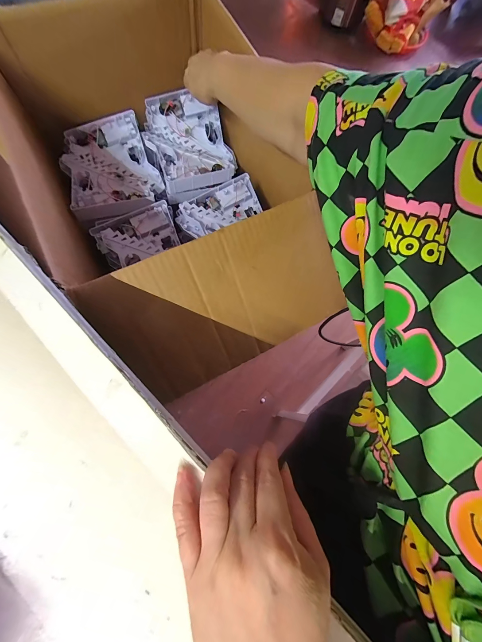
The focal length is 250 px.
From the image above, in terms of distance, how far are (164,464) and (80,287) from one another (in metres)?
0.186

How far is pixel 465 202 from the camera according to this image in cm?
13.8

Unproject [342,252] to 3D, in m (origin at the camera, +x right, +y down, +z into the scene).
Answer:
(0.101, -0.068, 0.251)

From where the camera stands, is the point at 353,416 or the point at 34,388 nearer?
the point at 34,388

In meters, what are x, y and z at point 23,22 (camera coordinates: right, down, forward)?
(-0.365, -0.502, 0.422)

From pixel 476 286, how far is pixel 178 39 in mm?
673

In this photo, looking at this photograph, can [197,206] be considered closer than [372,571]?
No

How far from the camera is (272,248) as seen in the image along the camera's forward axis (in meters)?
0.308

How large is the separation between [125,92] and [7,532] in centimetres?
75.9

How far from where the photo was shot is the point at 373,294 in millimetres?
207

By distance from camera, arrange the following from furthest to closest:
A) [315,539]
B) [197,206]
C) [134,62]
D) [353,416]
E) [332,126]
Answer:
[134,62] → [197,206] → [353,416] → [332,126] → [315,539]

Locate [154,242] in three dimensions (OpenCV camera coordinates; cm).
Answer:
(-15.1, -13.7, 44.1)

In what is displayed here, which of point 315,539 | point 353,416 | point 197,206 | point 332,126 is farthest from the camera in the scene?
point 197,206

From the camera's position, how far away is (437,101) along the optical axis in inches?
6.27

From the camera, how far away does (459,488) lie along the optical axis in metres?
0.161

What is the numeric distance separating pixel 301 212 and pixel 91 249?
35.8cm

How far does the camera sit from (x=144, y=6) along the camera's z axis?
42.9cm

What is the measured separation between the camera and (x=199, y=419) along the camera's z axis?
83.4 cm

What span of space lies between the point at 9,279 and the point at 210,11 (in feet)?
1.745

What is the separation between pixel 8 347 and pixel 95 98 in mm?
641

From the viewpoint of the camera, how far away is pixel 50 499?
16.2cm

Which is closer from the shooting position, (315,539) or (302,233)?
(315,539)

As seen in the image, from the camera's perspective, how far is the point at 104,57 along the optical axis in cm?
49.1
